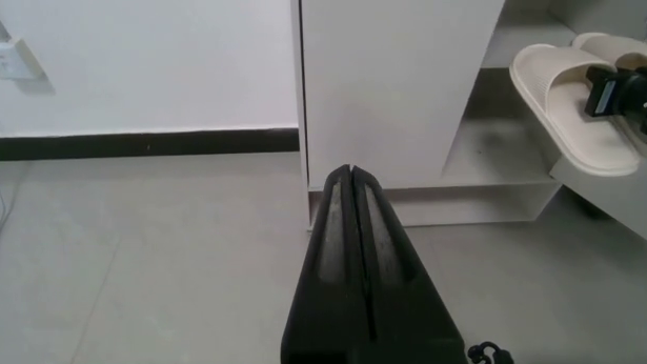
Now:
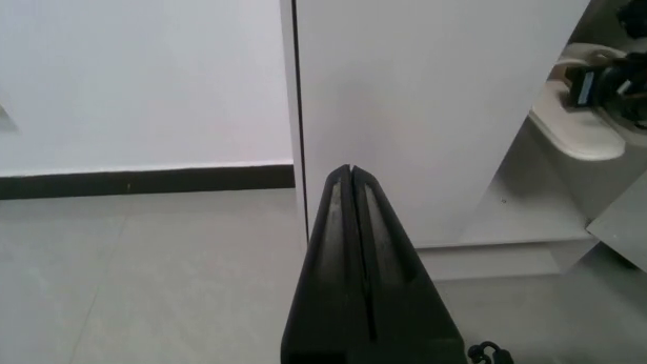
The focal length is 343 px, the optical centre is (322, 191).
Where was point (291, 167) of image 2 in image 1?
[294, 130]
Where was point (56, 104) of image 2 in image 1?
[90, 69]
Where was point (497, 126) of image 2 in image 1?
[459, 66]
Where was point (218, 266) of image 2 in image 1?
[229, 213]
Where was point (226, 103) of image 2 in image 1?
[238, 69]
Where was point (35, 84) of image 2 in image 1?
[73, 50]
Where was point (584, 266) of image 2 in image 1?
[551, 212]
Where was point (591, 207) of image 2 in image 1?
[551, 154]
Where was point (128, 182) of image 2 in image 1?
[148, 143]
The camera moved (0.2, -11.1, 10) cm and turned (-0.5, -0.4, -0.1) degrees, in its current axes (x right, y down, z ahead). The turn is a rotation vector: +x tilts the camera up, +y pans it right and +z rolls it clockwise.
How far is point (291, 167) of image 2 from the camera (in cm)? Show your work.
In image 1: (294, 130)
Lens distortion: small
Without the rotation = (294, 130) rotated by (0.5, 0.4, 0.1) degrees = (296, 127)
Shift in y = 127 − 167 = -40 px
Pixels from centre = 127 − 191 = -64 px
Depth = (focal length × move down − pixels from centre × move ahead) / shift = (343 × (-11.1) − (-64) × 10) / (-40) = (-3807.3 − (-640)) / (-40) = -3167.3 / (-40) = 79.2 cm
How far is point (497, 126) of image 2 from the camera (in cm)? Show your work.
In image 1: (459, 66)
Lens distortion: small
Without the rotation = (459, 66) rotated by (0.5, 0.4, 0.1) degrees = (462, 62)
Shift in y = 62 − 126 = -64 px
Pixels from centre = 62 − 191 = -129 px
Depth = (focal length × move down − pixels from centre × move ahead) / shift = (343 × (-11.1) − (-129) × 10) / (-64) = (-3807.3 − (-1290)) / (-64) = -2517.3 / (-64) = 39.3 cm
